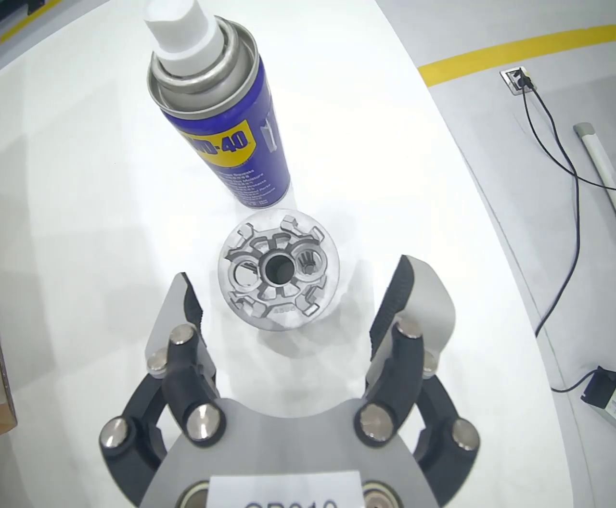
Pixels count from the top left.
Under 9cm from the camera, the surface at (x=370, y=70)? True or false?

false

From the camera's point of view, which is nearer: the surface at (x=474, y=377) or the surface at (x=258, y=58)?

The surface at (x=258, y=58) is nearer the lens.

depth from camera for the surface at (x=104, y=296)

Approximately 17.9cm.

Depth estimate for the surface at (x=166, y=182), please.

I'd say 18.4cm.

